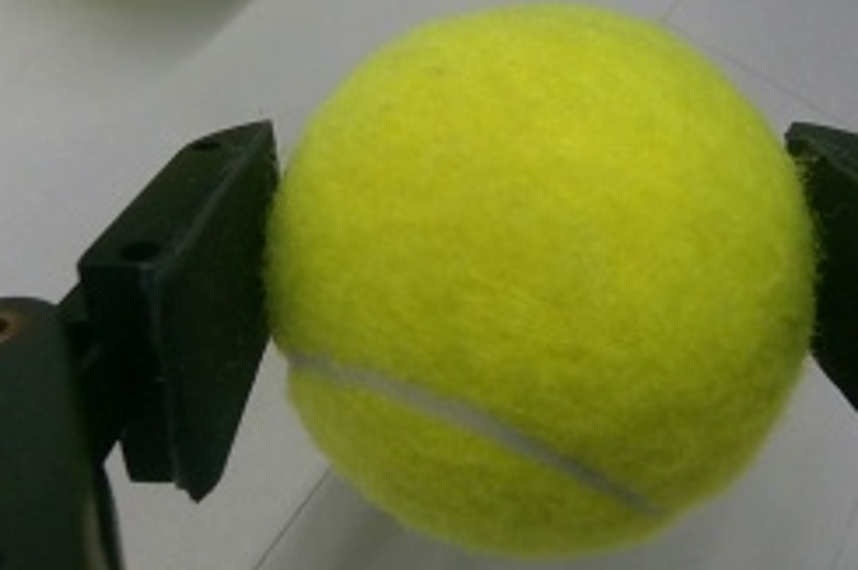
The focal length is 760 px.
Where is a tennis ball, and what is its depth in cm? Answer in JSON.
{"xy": [544, 246], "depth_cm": 7.9}
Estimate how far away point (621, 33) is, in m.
0.093
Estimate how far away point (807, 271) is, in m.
0.092
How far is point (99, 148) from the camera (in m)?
0.170
